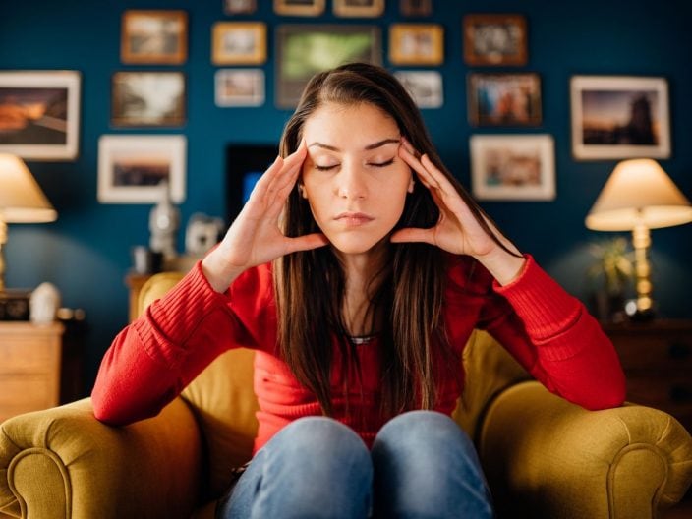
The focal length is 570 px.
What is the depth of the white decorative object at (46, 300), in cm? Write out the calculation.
Edges: (45, 282), (45, 324)
Real size ≈ 18.5 cm
Apparent size = 324 − 282 = 42 px
Distance from the camera = focal length × real size / apparent size = 570 × 18.5 / 42 = 251.1 cm
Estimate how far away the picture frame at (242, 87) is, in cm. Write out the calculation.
Edges: (214, 87), (265, 87)
Real size ≈ 28.2 cm
Apparent size = 265 − 214 = 51 px
Distance from the camera = focal length × real size / apparent size = 570 × 28.2 / 51 = 315.2 cm
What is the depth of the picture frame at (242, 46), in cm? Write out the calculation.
Edges: (211, 43), (267, 43)
Real size ≈ 30.8 cm
Apparent size = 267 − 211 = 56 px
Distance from the camera = focal length × real size / apparent size = 570 × 30.8 / 56 = 313.5 cm
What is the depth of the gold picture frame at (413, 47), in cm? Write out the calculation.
Edges: (388, 44), (444, 44)
Real size ≈ 31.4 cm
Apparent size = 444 − 388 = 56 px
Distance from the camera = focal length × real size / apparent size = 570 × 31.4 / 56 = 319.6 cm
